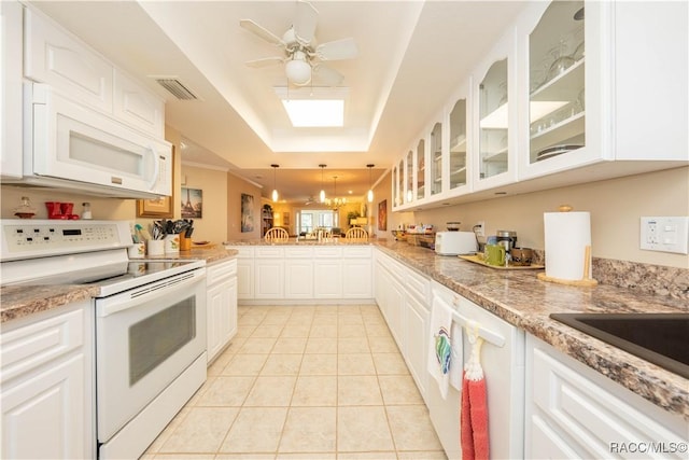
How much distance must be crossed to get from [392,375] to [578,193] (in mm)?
1641

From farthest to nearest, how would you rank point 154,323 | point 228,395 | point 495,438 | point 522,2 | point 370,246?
point 370,246, point 228,395, point 154,323, point 522,2, point 495,438

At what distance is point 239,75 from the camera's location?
224cm

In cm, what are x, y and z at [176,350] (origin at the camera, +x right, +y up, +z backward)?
(-101, -72, -160)

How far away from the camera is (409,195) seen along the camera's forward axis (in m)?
3.21

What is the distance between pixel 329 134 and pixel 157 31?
230cm

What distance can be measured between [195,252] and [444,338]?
216 cm

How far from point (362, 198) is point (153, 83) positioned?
358 inches

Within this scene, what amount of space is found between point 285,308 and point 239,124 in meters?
2.36

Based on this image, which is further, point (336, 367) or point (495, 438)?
point (336, 367)

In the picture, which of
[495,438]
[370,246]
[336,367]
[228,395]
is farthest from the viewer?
[370,246]

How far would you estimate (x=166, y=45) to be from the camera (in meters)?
1.51

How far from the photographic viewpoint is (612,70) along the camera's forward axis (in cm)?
82

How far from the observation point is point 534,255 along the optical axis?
1.60m

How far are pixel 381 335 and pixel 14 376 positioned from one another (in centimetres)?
243

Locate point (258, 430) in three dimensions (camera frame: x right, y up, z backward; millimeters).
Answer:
(-473, -1108, -1473)

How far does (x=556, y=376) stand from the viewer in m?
0.68

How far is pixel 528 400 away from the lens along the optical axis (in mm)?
782

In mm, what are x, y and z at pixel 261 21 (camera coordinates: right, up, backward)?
(-530, 1327, -1691)

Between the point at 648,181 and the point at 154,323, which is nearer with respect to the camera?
the point at 648,181

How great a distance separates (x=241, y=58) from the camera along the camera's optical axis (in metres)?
2.04

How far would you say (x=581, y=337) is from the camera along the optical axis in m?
0.61

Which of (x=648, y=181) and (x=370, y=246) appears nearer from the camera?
(x=648, y=181)
